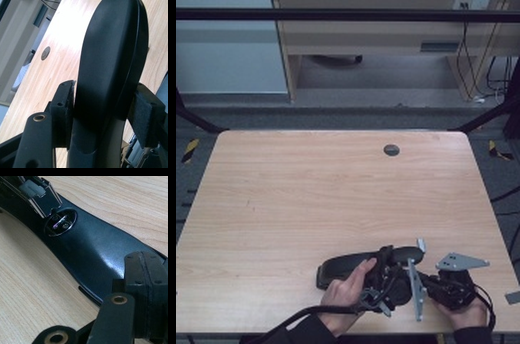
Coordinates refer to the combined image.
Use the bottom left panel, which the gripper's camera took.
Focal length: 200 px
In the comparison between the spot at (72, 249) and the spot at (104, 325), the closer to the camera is the spot at (104, 325).
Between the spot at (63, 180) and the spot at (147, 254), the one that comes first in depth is the spot at (147, 254).
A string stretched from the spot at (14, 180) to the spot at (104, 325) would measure 0.141 m.
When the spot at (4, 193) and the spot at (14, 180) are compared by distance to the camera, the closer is the spot at (14, 180).
